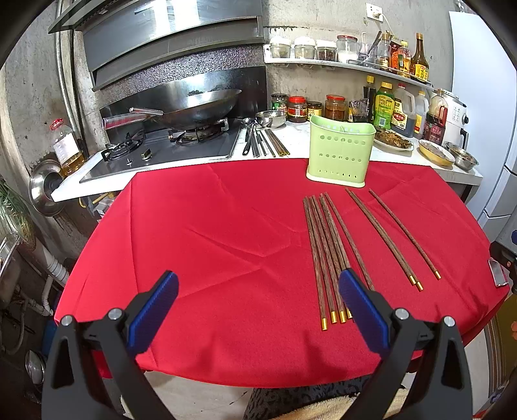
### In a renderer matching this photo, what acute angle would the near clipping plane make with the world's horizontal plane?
49 degrees

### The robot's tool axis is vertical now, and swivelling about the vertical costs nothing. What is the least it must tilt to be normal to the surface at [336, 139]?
90 degrees

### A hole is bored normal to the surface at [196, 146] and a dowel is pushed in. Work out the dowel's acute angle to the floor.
86 degrees

